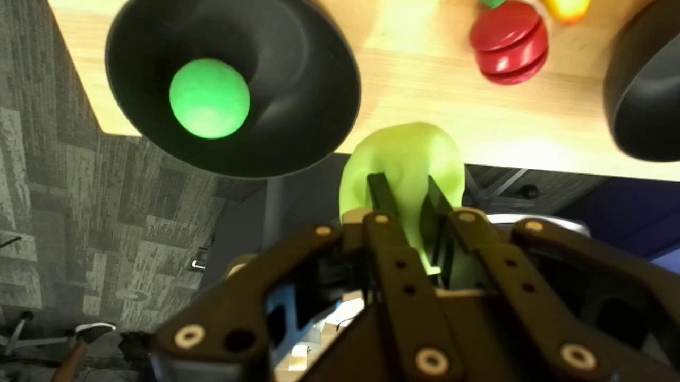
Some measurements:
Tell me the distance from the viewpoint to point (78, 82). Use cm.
Close to 132.7 cm.
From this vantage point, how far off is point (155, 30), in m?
0.274 m, roughly.
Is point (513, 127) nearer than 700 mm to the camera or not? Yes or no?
Yes.
